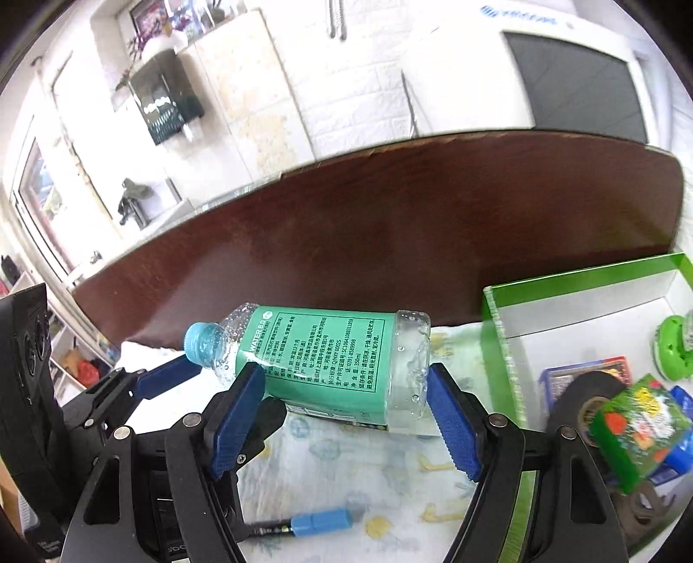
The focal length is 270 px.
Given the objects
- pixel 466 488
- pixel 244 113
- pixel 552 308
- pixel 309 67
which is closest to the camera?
pixel 466 488

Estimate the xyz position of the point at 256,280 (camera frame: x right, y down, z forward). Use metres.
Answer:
(-0.070, -0.012, 0.202)

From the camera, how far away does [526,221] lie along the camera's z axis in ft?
0.453

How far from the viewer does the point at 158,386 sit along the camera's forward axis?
4.67 inches

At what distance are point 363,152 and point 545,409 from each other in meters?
0.210

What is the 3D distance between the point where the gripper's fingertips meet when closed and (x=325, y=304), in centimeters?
8.9

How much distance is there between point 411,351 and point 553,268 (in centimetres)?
14.5

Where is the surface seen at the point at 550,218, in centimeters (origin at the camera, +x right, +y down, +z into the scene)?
(13.5, -5.1, 13.2)

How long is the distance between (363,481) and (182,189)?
0.870 metres

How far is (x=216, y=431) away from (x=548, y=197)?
203 mm

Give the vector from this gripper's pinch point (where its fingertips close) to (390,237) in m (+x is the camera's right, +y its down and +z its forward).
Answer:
(0.027, -0.073, 0.033)

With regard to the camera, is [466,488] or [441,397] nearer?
[441,397]

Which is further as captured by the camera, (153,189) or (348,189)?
(153,189)

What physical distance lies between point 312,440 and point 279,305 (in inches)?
4.56

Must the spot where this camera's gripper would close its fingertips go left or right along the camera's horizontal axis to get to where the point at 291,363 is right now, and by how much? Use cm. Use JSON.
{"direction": "left", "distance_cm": 2.5}

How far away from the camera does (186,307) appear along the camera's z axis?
0.790ft

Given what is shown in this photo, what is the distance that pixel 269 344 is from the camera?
12.0 centimetres

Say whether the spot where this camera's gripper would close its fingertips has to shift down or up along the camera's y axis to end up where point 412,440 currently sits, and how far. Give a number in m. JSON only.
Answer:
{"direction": "down", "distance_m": 0.070}

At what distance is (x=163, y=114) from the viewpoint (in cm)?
43.4

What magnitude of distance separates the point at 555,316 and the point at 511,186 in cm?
12.4

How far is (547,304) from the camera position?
165mm

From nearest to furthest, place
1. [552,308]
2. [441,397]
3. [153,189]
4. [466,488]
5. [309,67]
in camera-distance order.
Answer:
[441,397] < [466,488] < [552,308] < [309,67] < [153,189]

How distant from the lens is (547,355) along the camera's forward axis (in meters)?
0.172

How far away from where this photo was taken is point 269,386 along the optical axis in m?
0.115

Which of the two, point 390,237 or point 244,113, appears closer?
point 390,237

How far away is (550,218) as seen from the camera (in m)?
0.132

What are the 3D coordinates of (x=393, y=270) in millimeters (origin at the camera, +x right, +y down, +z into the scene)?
(34, -18, 180)
